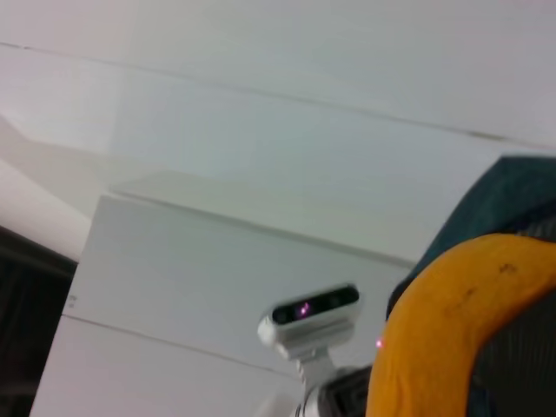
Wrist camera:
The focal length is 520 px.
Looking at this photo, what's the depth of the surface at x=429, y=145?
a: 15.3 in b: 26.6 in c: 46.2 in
b
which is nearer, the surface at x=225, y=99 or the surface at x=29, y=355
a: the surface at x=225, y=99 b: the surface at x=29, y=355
a
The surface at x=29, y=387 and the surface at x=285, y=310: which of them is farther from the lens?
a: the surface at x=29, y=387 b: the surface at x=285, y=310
a
